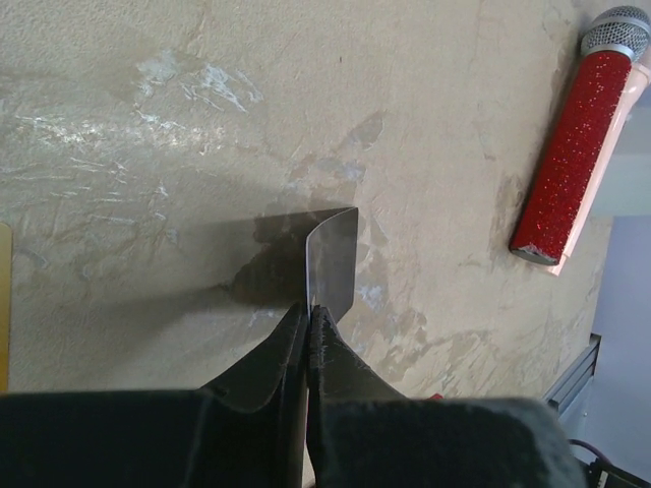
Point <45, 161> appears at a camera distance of 11.2 centimetres.
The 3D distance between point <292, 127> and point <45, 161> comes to 8.9 centimetres.
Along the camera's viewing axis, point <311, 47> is 16.5 centimetres out.
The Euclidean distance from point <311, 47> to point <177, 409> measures 16.4 centimetres.
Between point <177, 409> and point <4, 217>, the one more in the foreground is point <177, 409>.
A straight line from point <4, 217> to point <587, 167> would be 37.6 centimetres long.
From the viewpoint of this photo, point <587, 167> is 32.5 centimetres away.
